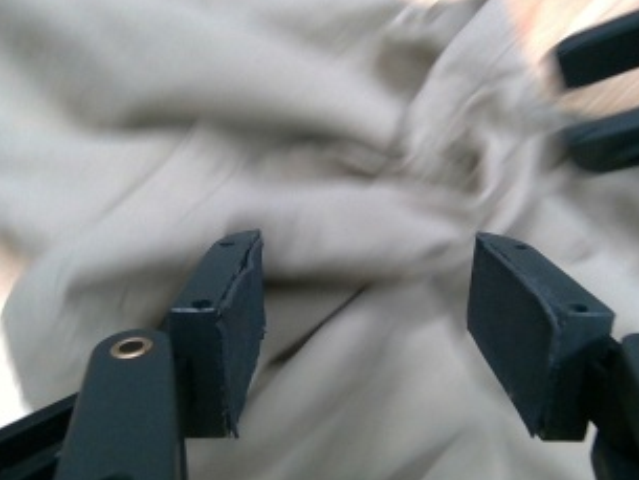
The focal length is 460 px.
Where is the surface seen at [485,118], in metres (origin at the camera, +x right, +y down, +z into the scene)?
(0.075, -0.055, 0.205)

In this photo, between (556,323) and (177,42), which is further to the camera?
(177,42)

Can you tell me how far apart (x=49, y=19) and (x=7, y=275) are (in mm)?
110

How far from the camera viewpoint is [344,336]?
0.163 m

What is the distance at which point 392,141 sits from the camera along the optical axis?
19.9cm

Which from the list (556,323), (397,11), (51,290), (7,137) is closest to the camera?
(556,323)

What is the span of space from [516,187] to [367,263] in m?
0.078

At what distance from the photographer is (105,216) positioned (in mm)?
171

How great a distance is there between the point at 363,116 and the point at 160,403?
16.3cm

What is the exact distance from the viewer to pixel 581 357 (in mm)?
72

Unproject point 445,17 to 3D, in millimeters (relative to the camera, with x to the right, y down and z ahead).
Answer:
(60, -105, 213)

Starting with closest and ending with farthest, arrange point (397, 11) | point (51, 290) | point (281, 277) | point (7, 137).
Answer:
point (51, 290)
point (281, 277)
point (7, 137)
point (397, 11)

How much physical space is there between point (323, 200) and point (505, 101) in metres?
0.101

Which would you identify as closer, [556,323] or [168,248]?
[556,323]

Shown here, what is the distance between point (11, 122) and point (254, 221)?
0.119 meters

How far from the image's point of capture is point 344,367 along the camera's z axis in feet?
0.508

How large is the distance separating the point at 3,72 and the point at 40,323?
128 millimetres

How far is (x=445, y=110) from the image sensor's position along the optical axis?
204mm

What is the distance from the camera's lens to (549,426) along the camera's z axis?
0.075 metres

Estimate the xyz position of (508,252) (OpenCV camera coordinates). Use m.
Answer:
(0.039, 0.003, 0.093)

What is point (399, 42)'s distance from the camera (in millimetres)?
212

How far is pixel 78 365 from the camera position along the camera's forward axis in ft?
0.464
